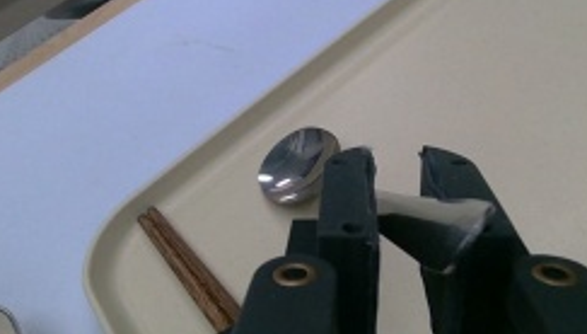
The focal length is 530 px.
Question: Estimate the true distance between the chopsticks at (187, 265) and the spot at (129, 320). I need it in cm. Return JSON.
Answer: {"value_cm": 2.8}

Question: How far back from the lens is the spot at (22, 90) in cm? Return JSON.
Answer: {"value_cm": 37.4}

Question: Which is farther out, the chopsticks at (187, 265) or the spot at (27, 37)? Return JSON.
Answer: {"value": "spot at (27, 37)"}

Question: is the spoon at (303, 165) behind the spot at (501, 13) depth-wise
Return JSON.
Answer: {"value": false}

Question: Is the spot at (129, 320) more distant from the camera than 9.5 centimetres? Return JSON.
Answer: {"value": true}

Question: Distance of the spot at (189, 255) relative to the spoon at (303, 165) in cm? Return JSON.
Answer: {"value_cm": 5.6}

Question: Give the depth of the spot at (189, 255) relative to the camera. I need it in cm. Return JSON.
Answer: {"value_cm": 20.8}

